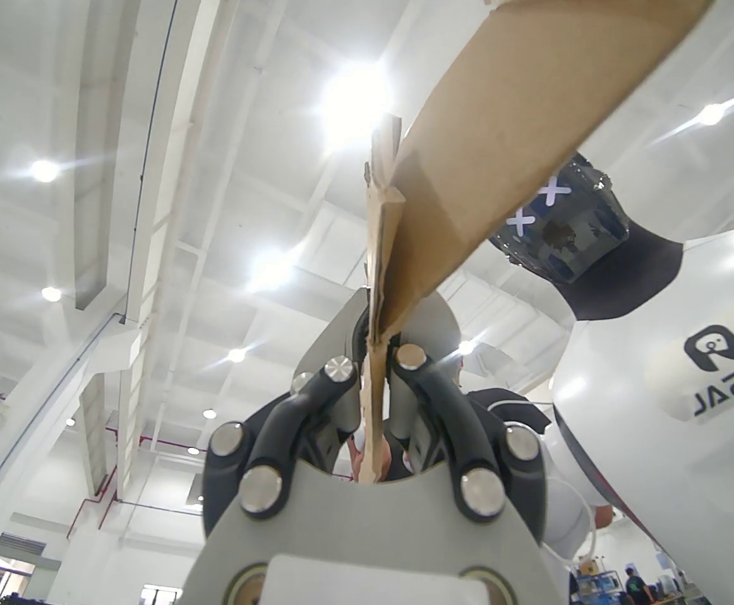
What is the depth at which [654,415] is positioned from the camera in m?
0.223

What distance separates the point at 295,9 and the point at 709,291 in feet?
14.648

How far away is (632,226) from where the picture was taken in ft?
1.134

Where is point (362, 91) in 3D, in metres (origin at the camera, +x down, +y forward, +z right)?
(-2.553, 3.479, -0.007)

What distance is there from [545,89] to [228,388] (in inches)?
262.48

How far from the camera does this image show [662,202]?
3.628 meters

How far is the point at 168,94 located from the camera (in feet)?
10.916

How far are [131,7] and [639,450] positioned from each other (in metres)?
5.496

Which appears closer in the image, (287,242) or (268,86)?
(268,86)

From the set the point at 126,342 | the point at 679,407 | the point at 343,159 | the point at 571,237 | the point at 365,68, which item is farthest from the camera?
the point at 126,342

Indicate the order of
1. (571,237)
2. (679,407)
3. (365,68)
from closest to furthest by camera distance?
(679,407) < (571,237) < (365,68)

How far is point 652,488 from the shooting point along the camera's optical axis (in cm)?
22.3

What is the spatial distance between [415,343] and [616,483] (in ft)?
0.918

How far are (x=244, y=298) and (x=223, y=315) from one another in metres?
0.558

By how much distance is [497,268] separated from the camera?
4.425 meters

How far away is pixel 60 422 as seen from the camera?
4218mm

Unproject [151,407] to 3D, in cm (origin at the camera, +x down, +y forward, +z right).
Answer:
(216.8, 620.1, -437.7)

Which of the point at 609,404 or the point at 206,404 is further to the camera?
the point at 206,404

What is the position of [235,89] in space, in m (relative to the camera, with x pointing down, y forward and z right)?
(-2.767, 3.700, -1.680)

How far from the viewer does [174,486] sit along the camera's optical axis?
630.7 centimetres

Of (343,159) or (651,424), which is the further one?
(343,159)

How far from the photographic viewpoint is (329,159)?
4.016 meters

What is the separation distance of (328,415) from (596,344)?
0.348 meters
